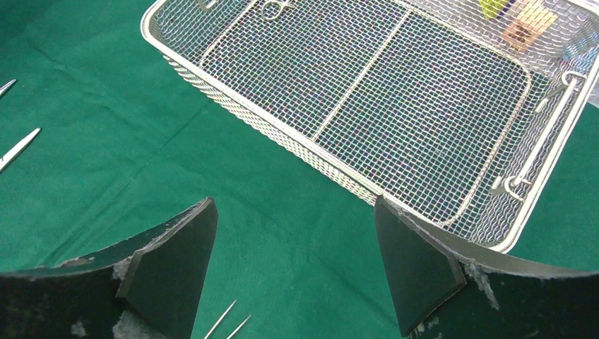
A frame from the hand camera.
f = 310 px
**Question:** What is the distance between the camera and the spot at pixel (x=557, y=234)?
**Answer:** Roughly 27.2 cm from the viewpoint.

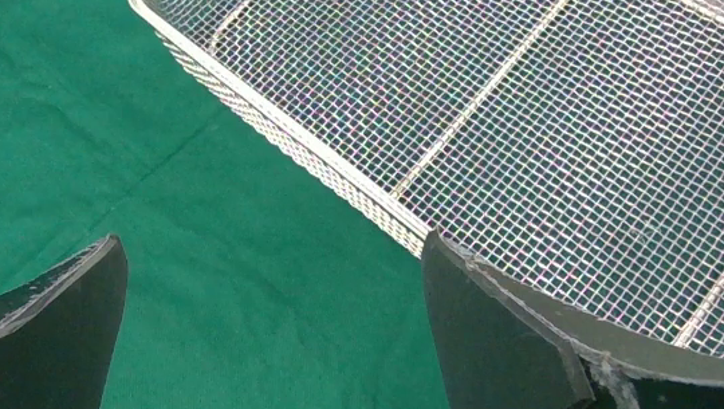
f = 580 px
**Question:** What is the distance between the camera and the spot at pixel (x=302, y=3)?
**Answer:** Roughly 36.8 cm from the viewpoint.

